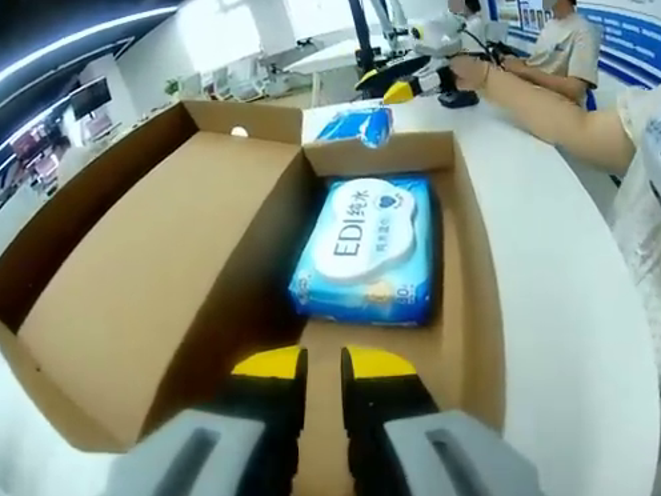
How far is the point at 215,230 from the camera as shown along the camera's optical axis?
0.188 m

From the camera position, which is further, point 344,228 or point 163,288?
point 344,228

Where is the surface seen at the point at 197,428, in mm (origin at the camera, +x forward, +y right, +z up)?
(56, -33, -48)

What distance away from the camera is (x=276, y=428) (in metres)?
0.065

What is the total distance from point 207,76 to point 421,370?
451.2 cm

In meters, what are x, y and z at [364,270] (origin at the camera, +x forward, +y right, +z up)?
(0.187, 0.023, -0.015)

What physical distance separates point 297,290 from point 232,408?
13.4 centimetres

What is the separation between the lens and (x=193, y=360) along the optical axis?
5.48 inches

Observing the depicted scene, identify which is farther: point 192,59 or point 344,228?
point 192,59

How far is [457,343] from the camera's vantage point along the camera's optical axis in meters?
0.183

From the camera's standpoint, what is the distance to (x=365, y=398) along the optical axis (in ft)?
0.243

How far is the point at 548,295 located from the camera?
0.181 meters

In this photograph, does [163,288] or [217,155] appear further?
[217,155]

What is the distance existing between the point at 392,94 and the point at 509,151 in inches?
7.63

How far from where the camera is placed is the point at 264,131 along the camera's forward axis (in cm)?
27.3

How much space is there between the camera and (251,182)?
228 millimetres

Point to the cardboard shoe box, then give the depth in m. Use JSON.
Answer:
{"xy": [140, 290], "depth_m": 0.148}

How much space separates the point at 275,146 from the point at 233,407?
253 millimetres
